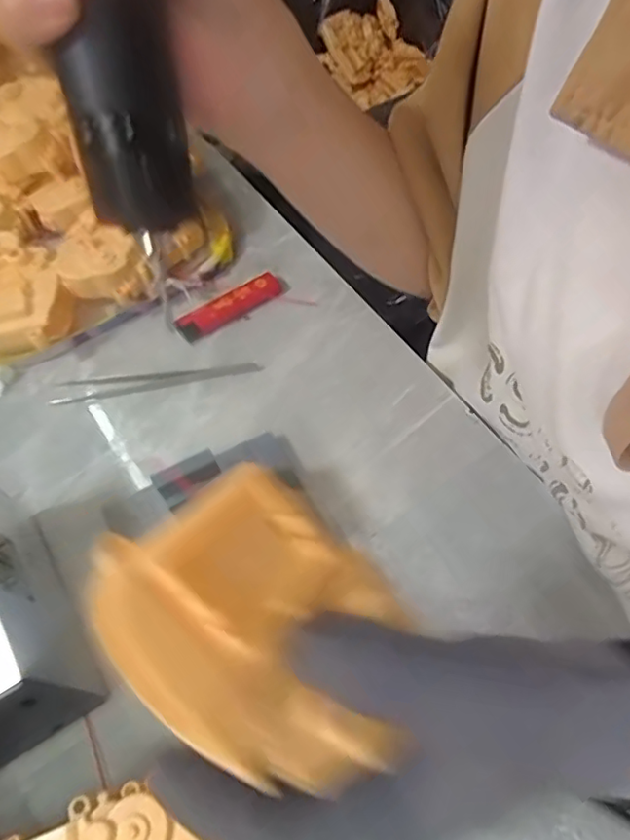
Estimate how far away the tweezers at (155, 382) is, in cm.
37.7
